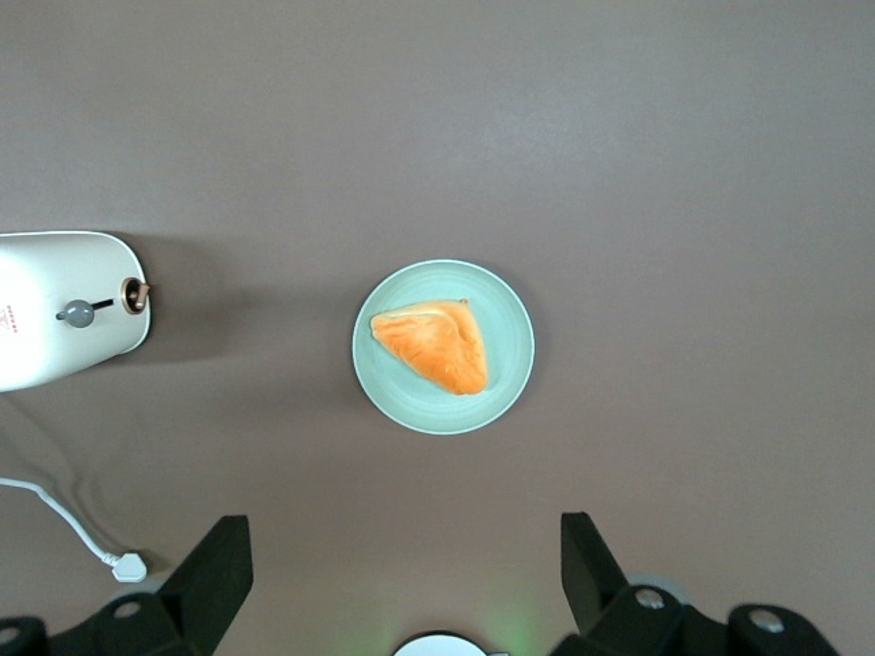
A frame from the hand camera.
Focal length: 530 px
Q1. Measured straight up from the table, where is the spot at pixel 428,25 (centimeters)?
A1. About 0.0 centimeters.

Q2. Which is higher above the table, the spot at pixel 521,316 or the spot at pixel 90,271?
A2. The spot at pixel 90,271.

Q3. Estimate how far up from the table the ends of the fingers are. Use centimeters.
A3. About 44.2 centimeters.

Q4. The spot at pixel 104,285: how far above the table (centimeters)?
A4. About 8.2 centimeters.

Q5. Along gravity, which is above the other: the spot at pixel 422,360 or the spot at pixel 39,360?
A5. The spot at pixel 39,360.

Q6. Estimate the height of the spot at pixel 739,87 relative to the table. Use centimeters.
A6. About 0.0 centimeters.

